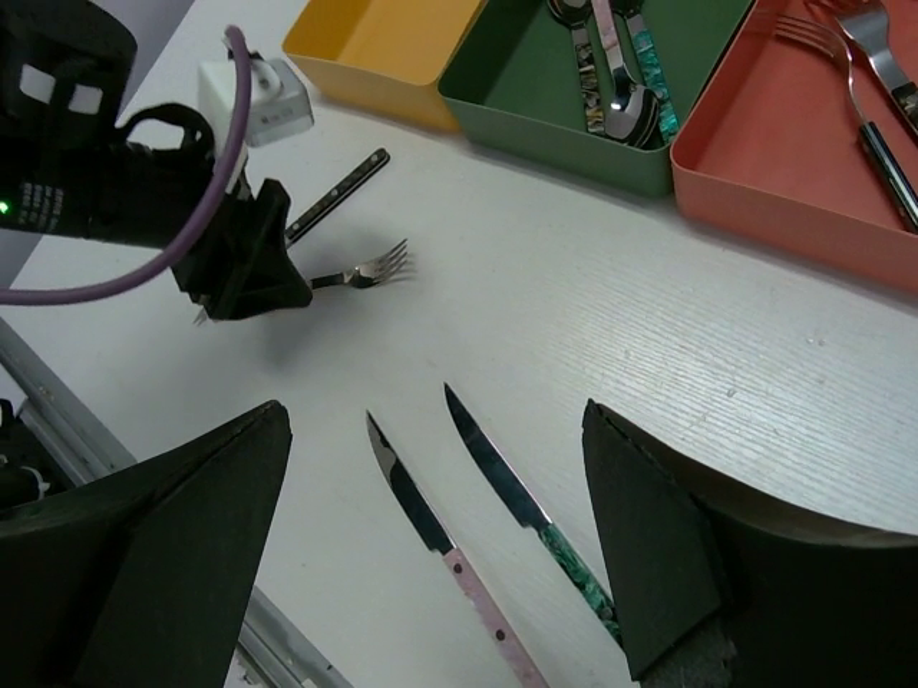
For alignment with the green bin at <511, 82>, would you move the gripper left or right?
[A] left
[B] right
-> [B]
Please say if the fork at <865, 32> is on the left or right of the tool.
[A] right
[B] left
-> [A]
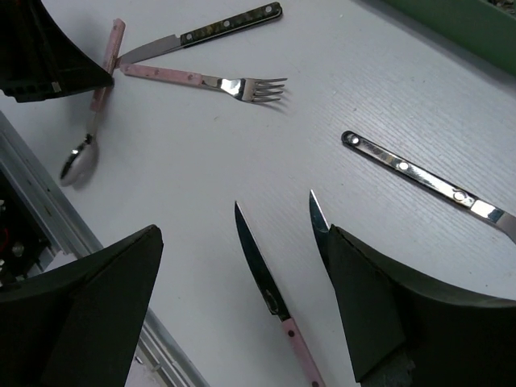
For alignment with the green container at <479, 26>, would you move the gripper left or right?
[A] right
[B] left
-> [A]
